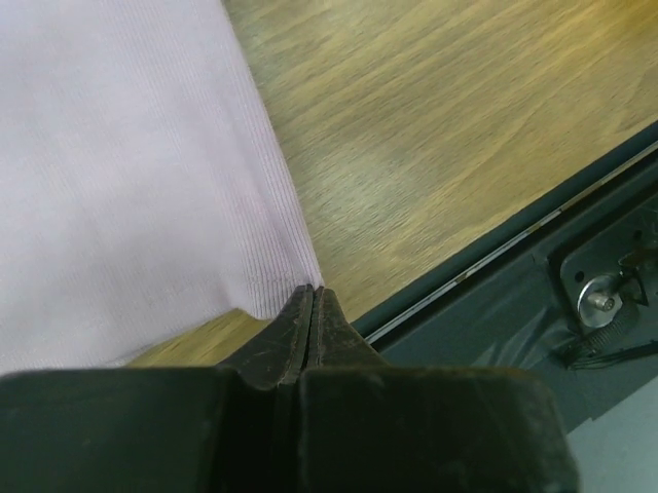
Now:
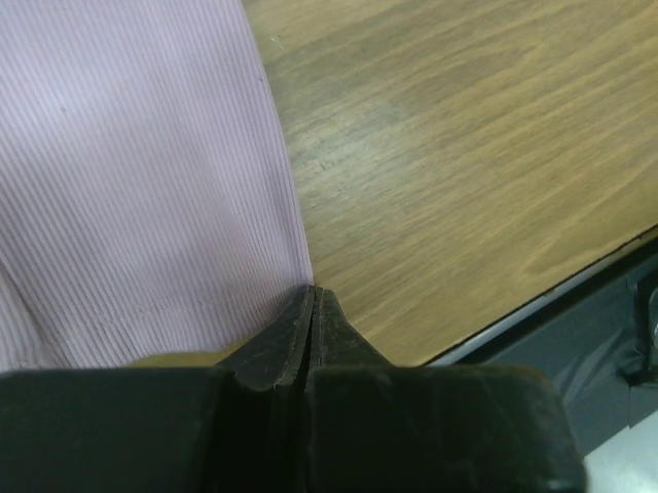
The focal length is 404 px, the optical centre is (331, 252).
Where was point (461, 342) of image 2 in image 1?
hidden
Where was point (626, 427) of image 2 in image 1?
[588, 419]
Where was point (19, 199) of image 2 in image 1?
out of view
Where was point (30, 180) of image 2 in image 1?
out of view
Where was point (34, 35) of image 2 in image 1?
out of view
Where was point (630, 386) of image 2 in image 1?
[578, 371]
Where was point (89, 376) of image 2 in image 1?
on the gripper
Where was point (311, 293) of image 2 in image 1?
on the gripper
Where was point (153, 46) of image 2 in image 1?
out of view
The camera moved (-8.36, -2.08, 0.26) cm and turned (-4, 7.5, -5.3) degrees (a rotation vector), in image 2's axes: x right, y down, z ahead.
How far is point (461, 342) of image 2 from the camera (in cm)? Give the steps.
Match in image 1: hidden, so can't triangulate
Depth by eye ≈ 19.1 cm
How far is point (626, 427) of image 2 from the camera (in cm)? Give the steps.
Match in image 1: (588, 419)
Lens distortion: small
Corrected for the turn = (588, 419) rotated by (4, -7.5, 5.3) degrees = (500, 395)
Shift in x = 500 - 626 = -126 px
Pixels from centre = 500 - 331 = 169 px
Depth = (focal length * move right - pixels from centre * move ahead) / shift = (404 * (-8.36) - 169 * 0.26) / (-126) = (-3377.44 - 43.94) / (-126) = -3421.38 / (-126) = 27.2 cm
